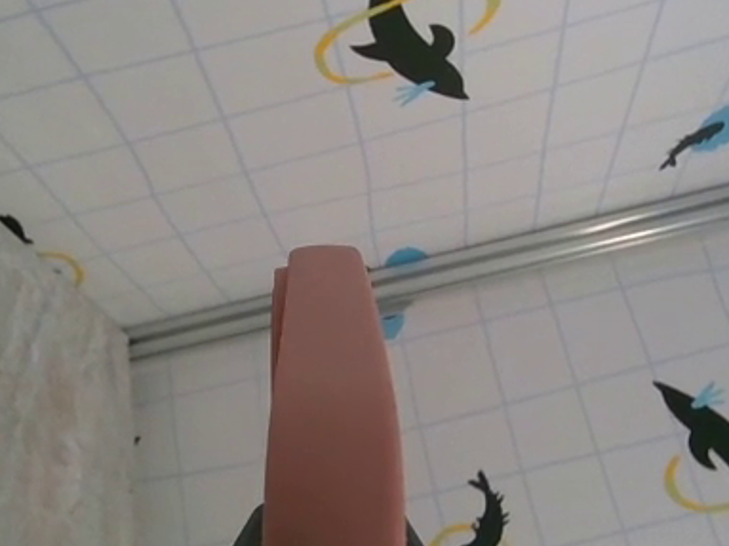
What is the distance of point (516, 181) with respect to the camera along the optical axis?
0.716 metres

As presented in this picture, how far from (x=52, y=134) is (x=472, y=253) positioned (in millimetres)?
450

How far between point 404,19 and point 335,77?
0.065 m

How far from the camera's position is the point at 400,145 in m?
0.625

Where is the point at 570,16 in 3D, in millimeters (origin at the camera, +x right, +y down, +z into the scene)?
(143, -180, 534)

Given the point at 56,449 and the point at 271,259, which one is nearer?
the point at 56,449

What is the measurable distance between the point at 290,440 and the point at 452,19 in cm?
48.5

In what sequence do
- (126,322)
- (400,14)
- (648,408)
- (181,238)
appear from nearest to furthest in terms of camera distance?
(400,14)
(181,238)
(648,408)
(126,322)

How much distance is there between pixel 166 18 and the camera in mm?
455

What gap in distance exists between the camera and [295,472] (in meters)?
0.067

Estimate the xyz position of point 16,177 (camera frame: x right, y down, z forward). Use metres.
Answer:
(-0.267, -0.073, 0.555)

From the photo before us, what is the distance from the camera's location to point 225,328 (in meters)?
0.806

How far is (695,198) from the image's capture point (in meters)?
0.800

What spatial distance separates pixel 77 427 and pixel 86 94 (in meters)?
0.275

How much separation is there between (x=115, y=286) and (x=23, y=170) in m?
0.203

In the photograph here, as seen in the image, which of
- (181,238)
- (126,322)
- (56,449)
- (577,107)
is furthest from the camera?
(126,322)

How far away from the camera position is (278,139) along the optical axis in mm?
586

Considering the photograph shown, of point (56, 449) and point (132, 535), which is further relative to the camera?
point (132, 535)

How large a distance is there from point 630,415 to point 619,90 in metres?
0.318

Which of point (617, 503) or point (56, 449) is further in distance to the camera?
point (617, 503)

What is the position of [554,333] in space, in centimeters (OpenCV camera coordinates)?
(19.6, 6.3, 78.7)

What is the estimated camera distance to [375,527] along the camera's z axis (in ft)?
0.213

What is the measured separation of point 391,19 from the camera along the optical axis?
19.69 inches
